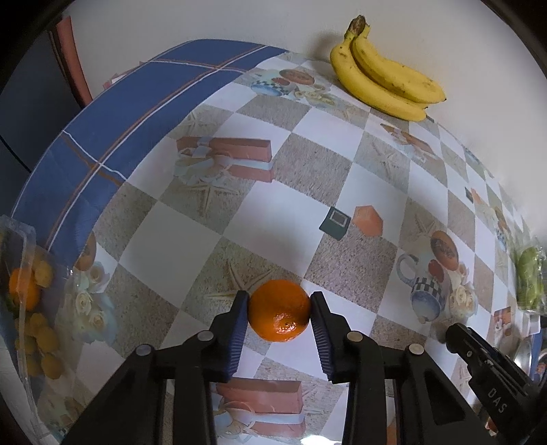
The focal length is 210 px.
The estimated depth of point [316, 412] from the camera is 0.113 m.
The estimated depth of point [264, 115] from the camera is 0.194 m.
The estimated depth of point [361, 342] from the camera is 0.068 m.
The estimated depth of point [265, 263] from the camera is 0.147 m.
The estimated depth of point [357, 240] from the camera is 0.159 m.
